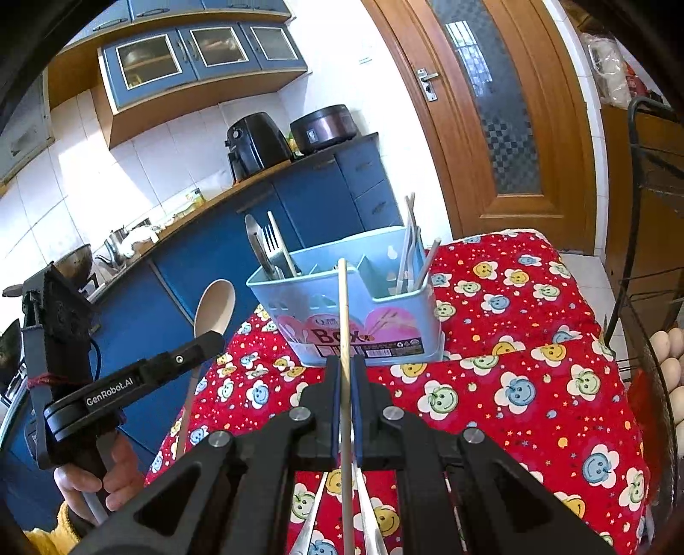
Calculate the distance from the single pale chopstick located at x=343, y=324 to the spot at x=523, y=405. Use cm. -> 18.1
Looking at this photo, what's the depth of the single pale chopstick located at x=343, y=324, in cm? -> 13.2
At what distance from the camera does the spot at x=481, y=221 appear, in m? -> 1.254
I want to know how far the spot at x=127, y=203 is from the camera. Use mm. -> 776
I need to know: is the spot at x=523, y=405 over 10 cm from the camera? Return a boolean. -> True
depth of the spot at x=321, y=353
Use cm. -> 30.7
